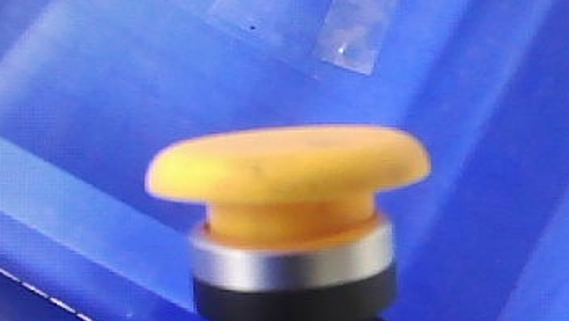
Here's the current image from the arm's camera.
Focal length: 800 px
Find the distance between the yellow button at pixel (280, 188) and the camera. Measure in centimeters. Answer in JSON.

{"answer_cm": 10.3}

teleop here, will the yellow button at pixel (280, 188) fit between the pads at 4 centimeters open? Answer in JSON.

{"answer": true}

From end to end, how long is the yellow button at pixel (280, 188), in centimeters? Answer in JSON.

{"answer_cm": 3.5}

